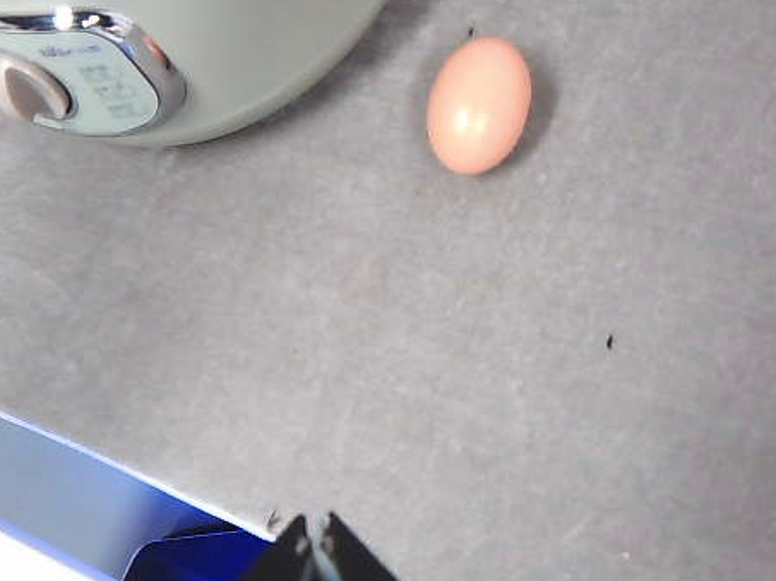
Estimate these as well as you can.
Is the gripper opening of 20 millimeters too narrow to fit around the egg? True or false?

True.

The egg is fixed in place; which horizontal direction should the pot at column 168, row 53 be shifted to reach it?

right

